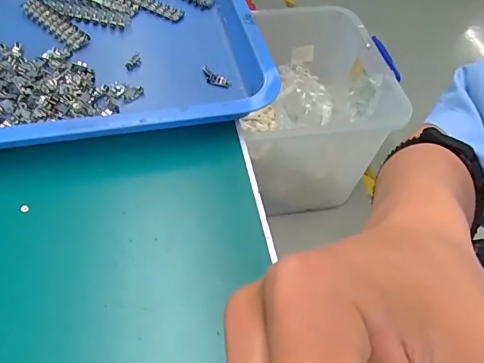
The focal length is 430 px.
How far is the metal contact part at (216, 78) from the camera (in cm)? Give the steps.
Opposite edges: (202, 68), (229, 85)
True size ≈ 3.5 cm
Size in the image = sqrt((229 - 202)^2 + (85 - 68)^2) = 32 px
Distance from the camera = focal length * true size / size in the image = 430 * 3.5 / 32 = 47.0 cm
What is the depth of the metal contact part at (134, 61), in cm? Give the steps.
Opposite edges: (140, 55), (127, 70)
True size ≈ 2.1 cm
Size in the image = sqrt((140 - 127)^2 + (70 - 55)^2) = 20 px
Distance from the camera = focal length * true size / size in the image = 430 * 2.1 / 20 = 45.1 cm
